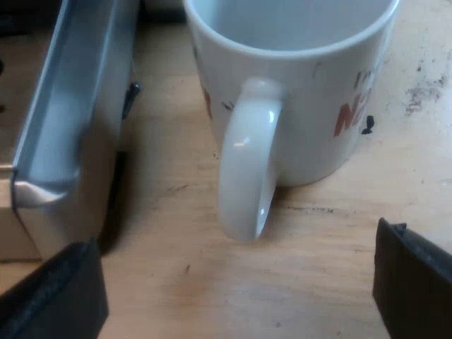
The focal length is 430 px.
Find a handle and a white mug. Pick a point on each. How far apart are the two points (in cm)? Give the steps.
Handle: pixel (248, 171), depth: about 15.4 cm
White mug: pixel (287, 67), depth: about 15.4 cm
Difference in the image plane: about 3.9 cm
Depth difference = 15.4 - 15.4 = 0.0 cm
Total distance = sqrt(difference in the image plane^2 + depth difference^2) = sqrt(3.9^2 + 0.0^2) = 3.9 cm
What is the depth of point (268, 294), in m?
0.204
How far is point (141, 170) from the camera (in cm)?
24.5
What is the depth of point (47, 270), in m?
0.087
